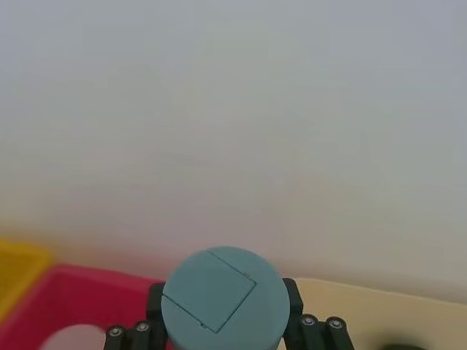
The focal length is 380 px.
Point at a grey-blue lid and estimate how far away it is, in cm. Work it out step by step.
Position in the image: (226, 300)
Edge pixels: (163, 317), (288, 297)
Span in pixels = √((288 − 163)² + (317 − 297)²) = 127 px
True span ≈ 5.1 cm
Distance from the camera = focal length × true span ÷ span in pixels = 380 × 5.1 ÷ 127 = 15.3 cm
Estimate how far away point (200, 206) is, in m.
0.323
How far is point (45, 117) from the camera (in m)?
0.307
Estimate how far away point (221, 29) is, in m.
0.219
